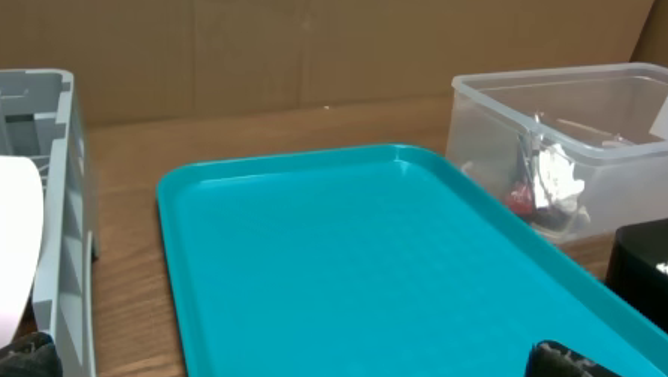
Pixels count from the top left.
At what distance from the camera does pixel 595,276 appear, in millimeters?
412 mm
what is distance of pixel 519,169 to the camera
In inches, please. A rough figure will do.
18 in
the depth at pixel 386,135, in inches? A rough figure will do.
24 in
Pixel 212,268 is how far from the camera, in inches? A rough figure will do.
14 in
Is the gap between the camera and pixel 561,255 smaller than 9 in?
no
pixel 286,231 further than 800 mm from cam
no
